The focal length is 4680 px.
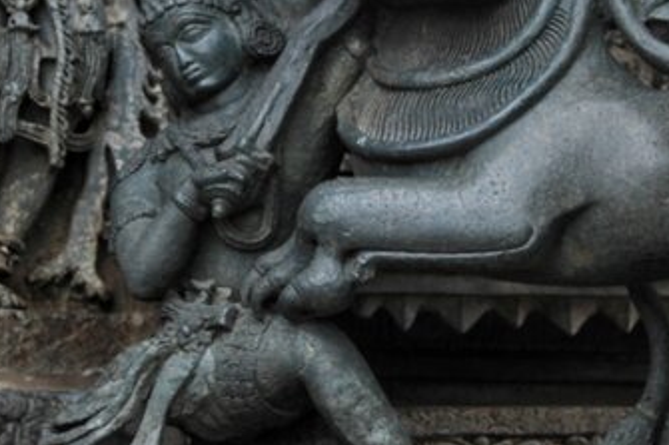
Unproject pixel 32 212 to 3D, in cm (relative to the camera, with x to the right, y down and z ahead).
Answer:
(-84, -3, 1303)

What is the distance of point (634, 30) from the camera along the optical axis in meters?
11.4

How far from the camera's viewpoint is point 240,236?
38.7 feet

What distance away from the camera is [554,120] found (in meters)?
11.4

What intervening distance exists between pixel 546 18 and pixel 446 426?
1.78m

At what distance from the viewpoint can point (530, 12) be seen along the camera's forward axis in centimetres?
1158

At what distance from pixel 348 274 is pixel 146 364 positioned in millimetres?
593

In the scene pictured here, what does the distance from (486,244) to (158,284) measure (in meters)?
0.97

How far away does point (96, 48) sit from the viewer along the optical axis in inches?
515

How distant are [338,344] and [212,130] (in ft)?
2.21

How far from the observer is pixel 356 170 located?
11.8m

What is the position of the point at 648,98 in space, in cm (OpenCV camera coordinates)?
(76, -30, 1132)

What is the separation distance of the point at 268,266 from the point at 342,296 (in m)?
0.24

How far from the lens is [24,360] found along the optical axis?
12.9 meters

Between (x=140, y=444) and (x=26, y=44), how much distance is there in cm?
178

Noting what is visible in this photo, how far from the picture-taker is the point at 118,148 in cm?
1302

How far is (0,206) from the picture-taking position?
13.0 meters

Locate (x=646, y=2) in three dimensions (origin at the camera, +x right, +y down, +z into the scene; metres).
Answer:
(0.76, -0.54, 11.41)
